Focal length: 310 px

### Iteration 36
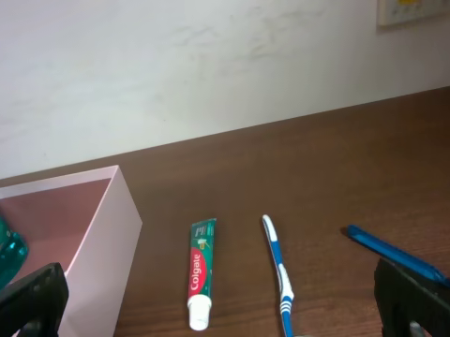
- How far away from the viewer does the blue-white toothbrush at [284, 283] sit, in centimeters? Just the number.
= 27.3
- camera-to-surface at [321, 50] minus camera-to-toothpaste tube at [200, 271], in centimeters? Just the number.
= 27.4
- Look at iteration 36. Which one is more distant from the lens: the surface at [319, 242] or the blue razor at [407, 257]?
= surface at [319, 242]

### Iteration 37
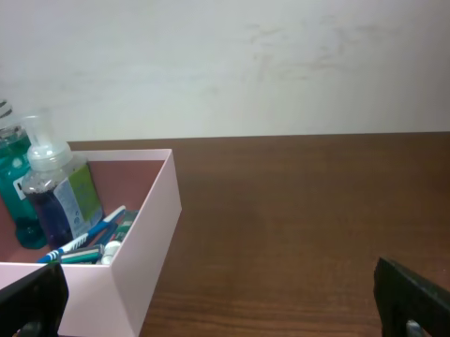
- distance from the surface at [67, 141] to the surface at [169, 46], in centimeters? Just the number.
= 32.4
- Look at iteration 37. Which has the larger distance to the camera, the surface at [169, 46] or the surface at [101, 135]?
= surface at [101, 135]
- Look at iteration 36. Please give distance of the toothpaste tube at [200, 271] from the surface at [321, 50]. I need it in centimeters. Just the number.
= 46.5
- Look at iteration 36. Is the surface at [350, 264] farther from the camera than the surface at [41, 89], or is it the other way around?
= surface at [41, 89]
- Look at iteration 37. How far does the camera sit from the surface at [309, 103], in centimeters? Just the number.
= 58.8
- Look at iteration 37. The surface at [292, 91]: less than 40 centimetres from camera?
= No
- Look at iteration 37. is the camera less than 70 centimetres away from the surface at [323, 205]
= Yes
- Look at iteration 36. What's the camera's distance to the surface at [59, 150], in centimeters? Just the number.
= 62.5
